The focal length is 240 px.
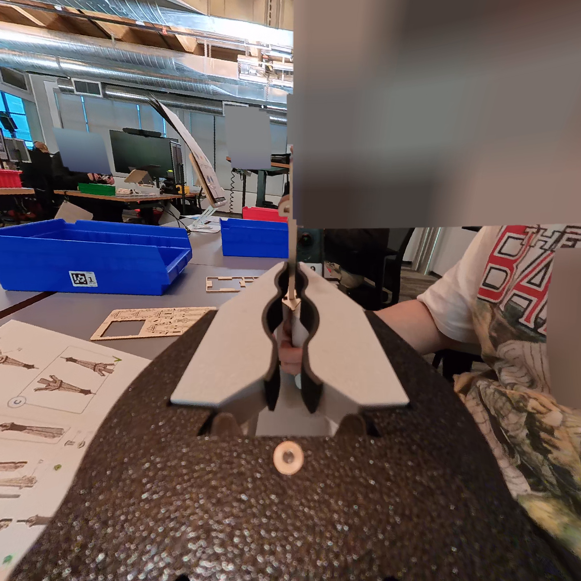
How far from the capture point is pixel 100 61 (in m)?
4.47

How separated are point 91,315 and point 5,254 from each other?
184mm

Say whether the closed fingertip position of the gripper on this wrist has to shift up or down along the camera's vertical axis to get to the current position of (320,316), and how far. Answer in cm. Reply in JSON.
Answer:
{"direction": "down", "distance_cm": 2.4}

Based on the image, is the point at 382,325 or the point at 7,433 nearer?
the point at 382,325

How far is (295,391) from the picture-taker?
0.29 metres

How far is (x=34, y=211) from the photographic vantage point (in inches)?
127.08

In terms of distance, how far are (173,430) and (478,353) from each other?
527 millimetres

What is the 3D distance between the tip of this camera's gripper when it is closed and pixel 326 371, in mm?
89

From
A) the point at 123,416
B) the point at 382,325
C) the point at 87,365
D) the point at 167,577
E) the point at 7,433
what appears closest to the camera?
the point at 167,577

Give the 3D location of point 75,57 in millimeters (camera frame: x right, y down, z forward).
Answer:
(-3883, -4206, 4409)

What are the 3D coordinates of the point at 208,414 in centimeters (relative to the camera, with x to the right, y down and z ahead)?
(-2.1, 3.1, 6.2)

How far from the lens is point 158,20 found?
2.74 metres

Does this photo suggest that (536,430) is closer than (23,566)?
No

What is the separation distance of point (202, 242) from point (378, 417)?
3.212 ft

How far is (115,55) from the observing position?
170.70 inches

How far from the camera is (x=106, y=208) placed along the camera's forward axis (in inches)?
115.00

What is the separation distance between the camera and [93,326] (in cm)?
36.5

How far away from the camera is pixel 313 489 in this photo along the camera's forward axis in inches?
1.80

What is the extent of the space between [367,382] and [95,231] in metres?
0.74

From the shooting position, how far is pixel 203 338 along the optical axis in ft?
0.28

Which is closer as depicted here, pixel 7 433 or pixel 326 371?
pixel 326 371

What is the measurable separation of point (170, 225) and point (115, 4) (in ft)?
10.66

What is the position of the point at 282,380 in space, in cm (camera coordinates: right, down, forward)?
(-1.0, 11.2, 30.3)

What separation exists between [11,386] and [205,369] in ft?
0.81

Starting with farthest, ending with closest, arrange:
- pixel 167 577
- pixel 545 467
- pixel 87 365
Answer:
pixel 87 365, pixel 545 467, pixel 167 577

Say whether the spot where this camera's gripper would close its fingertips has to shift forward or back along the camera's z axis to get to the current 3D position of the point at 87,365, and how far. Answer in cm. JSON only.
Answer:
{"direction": "forward", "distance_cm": 9.2}

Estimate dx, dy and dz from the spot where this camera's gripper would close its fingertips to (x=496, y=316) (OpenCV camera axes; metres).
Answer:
(0.239, 0.045, 0.131)
